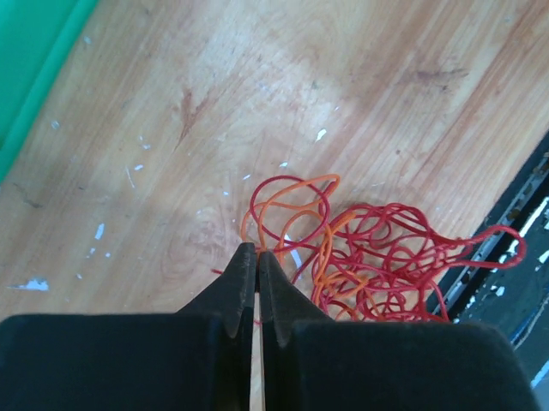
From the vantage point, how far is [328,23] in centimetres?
18.6

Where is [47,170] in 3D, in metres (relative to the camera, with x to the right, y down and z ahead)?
(-0.105, -0.016, 0.166)

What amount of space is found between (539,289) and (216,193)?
0.27 metres

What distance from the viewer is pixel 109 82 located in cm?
16.4

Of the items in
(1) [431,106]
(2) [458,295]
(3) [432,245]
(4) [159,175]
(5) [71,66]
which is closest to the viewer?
(5) [71,66]

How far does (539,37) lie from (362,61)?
0.12 meters

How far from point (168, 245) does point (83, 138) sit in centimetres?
6.7

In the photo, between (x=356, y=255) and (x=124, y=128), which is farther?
(x=356, y=255)

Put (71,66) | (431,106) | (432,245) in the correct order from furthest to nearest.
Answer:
(432,245) → (431,106) → (71,66)

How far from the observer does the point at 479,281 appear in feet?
0.92

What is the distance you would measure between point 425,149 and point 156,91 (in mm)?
157

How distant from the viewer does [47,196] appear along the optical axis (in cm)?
17.0

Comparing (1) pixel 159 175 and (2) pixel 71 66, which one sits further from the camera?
(1) pixel 159 175

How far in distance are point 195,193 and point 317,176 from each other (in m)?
0.07

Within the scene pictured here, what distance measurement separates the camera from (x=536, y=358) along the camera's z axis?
317 millimetres

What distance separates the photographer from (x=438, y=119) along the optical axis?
0.730 feet

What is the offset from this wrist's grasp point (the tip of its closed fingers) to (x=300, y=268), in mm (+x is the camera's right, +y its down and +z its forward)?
(22, 18, 73)

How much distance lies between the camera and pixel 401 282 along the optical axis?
0.769ft

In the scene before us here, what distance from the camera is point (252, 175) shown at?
0.20 meters

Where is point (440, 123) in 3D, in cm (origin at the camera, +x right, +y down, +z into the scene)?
(9.8, -4.9, 22.4)

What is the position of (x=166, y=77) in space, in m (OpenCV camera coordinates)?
(-0.050, -0.060, 0.171)

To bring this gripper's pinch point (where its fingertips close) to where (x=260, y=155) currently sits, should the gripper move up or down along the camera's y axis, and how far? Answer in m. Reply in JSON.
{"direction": "up", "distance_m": 0.046}

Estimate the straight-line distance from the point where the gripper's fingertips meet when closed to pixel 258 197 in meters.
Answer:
0.06

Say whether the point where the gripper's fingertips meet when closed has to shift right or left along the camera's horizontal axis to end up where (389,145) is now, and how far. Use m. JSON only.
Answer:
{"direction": "right", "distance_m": 0.074}

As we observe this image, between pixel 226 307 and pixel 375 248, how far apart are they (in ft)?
0.54

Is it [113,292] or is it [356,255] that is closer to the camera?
[113,292]

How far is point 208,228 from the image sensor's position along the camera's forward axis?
0.653 feet
